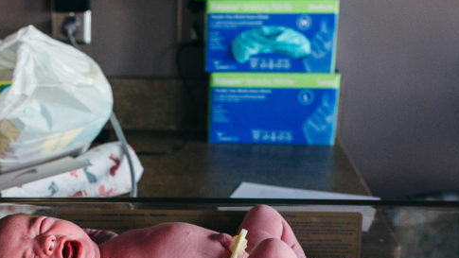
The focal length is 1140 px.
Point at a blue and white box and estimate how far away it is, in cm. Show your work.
Pixel: (273, 109)
Edge pixels: (209, 109), (337, 108)
Apparent span = sqrt((337 - 209)^2 + (109 - 108)^2) = 128 px
Actual span: about 21.7 cm
Depth = focal length * actual span / apparent span = 1140 * 21.7 / 128 = 193.3 cm
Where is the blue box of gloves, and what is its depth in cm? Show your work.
Pixel: (272, 35)
Edge pixels: (206, 38), (335, 33)
Apparent span = sqrt((335 - 206)^2 + (38 - 33)^2) = 129 px
Actual span: about 21.2 cm
Depth = focal length * actual span / apparent span = 1140 * 21.2 / 129 = 187.3 cm
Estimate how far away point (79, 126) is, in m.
1.748
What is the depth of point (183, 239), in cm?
127.0
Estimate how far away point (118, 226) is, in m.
1.329
